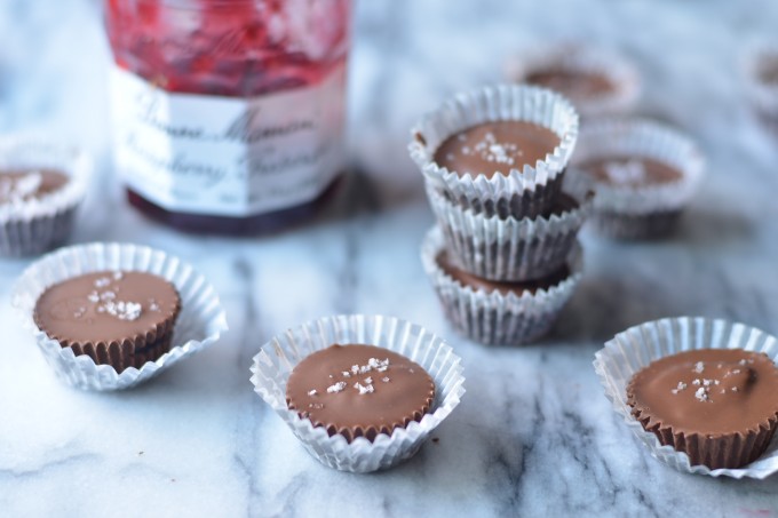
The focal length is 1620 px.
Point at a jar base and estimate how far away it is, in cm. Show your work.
Location: (238, 222)
Edge pixels: (133, 206), (330, 204)
Apparent size = sqrt((330 - 133)**2 + (206 - 204)**2) = 197 px
Real size ~ 5.7 cm
Distance = focal length * real size / apparent size = 1620 * 5.7 / 197 = 46.9 cm
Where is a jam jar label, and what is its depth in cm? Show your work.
Location: (228, 145)
Edge pixels: (116, 145), (342, 145)
Apparent size = 342 - 116 = 226 px
Real size ~ 6.4 cm
Distance = focal length * real size / apparent size = 1620 * 6.4 / 226 = 45.9 cm
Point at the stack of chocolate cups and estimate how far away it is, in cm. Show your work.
Location: (501, 210)
Edge pixels: (497, 87), (506, 343)
Apparent size = sqrt((506 - 497)**2 + (343 - 87)**2) = 256 px
Real size ~ 6.7 cm
Distance = focal length * real size / apparent size = 1620 * 6.7 / 256 = 42.4 cm
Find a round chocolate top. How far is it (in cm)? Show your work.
Location: (359, 390)
Edge pixels: (286, 387), (434, 393)
Apparent size = sqrt((434 - 286)**2 + (393 - 387)**2) = 148 px
Real size ~ 3.6 cm
Distance = focal length * real size / apparent size = 1620 * 3.6 / 148 = 39.4 cm
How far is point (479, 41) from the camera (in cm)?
59.4
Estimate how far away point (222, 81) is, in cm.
44.4
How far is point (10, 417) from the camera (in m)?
0.41
